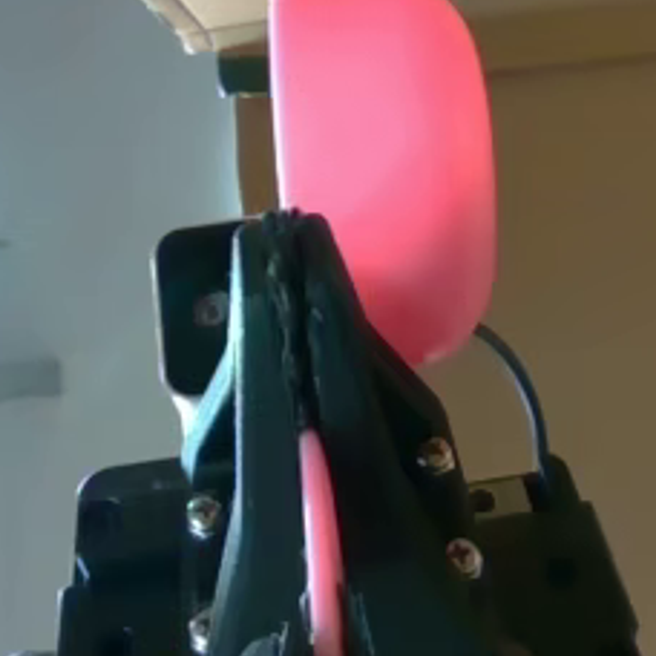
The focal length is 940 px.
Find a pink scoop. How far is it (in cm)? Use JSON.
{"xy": [378, 70], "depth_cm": 14.1}
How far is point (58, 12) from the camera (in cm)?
274.4
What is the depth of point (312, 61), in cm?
14.2
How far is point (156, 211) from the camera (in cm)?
269.1
